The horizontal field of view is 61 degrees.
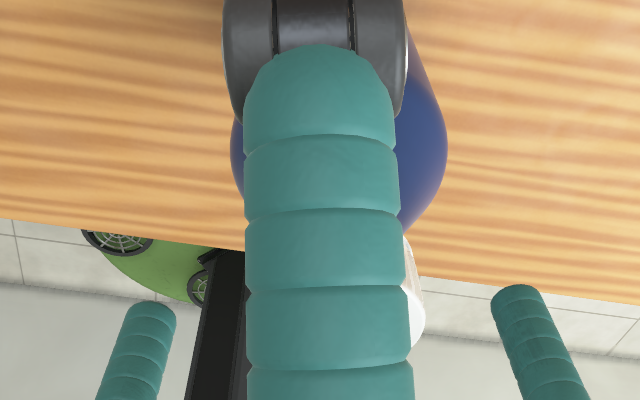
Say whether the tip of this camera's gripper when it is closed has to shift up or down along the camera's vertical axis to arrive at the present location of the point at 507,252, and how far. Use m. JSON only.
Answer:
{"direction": "down", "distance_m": 0.035}

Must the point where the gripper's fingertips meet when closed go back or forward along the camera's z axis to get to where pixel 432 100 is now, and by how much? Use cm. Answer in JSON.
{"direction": "forward", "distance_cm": 4.0}

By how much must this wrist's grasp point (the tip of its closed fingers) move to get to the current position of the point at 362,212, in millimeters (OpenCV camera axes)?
(1, -5, -91)

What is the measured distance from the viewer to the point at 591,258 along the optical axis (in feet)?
1.40

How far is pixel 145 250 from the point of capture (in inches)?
41.90

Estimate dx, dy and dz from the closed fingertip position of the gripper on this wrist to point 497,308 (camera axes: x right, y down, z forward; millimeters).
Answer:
(45, 23, 11)

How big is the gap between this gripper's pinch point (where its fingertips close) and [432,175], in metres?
0.05

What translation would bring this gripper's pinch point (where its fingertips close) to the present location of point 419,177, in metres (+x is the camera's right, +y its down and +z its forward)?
(0.028, -0.013, 0.031)

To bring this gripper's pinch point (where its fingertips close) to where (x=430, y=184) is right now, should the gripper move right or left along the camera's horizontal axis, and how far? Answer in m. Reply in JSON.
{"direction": "right", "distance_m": 0.033}

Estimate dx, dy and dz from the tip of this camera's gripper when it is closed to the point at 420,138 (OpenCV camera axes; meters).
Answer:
(0.029, -0.025, 0.031)

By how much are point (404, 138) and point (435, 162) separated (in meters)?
0.02

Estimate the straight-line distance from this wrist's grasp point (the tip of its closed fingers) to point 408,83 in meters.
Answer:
0.06

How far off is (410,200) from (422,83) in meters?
0.04

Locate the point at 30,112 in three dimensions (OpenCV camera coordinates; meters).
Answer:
(-0.182, -0.055, 0.339)

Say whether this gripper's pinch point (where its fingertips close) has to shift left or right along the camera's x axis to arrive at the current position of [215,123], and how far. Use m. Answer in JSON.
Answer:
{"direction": "left", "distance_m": 0.069}

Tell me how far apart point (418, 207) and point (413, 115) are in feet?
0.09

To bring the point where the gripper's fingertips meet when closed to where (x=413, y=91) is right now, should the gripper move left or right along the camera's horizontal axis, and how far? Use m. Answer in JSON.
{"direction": "right", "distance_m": 0.027}

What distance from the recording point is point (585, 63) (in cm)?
32.5

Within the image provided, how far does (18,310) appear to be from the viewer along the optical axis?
1.40m

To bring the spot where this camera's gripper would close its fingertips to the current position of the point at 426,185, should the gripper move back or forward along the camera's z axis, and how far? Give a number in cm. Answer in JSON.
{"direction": "forward", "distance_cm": 3.7}
